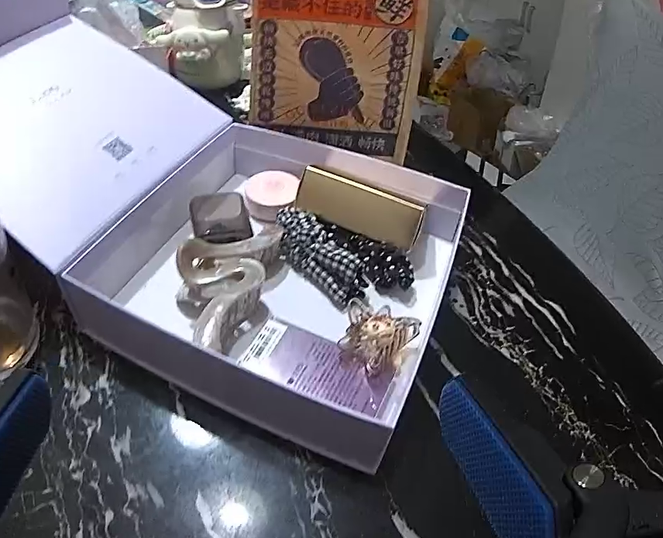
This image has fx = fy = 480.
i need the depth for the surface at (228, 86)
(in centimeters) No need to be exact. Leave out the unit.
59
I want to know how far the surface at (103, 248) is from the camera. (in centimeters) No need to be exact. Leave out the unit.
30
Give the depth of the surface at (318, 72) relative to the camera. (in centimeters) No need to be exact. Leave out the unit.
39
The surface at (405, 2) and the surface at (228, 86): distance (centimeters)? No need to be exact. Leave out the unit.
31
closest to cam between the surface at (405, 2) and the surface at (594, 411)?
surface at (594, 411)
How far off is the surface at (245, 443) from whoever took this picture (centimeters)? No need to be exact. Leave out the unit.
27
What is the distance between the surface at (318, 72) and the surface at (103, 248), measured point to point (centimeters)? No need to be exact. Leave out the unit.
24
